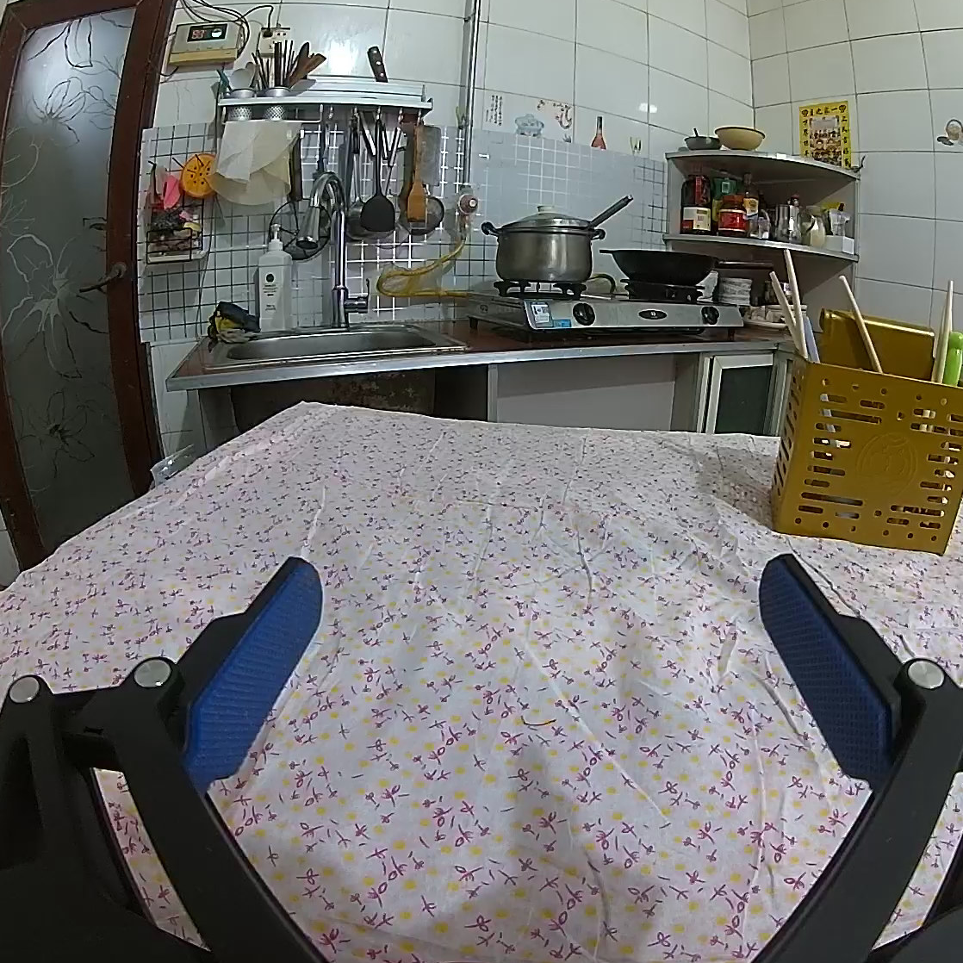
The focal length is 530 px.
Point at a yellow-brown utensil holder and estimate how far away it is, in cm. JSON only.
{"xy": [874, 461], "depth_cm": 32.8}
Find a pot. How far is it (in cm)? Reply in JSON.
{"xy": [539, 247], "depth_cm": 123.8}
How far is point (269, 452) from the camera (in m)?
0.446
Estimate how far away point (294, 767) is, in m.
0.153
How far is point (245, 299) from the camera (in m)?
1.266
